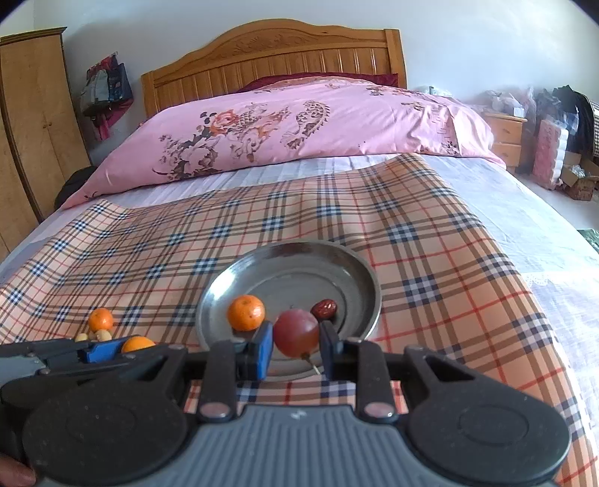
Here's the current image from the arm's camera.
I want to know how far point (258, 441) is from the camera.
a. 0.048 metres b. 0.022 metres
a.
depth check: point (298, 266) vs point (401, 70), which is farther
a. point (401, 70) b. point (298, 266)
a.
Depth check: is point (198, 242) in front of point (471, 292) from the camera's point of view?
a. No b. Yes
a.
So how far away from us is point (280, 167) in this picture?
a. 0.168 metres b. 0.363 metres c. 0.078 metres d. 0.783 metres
d.
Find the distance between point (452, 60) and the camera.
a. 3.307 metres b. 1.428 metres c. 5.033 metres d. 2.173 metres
b.
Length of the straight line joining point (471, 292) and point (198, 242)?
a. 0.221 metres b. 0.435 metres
b.
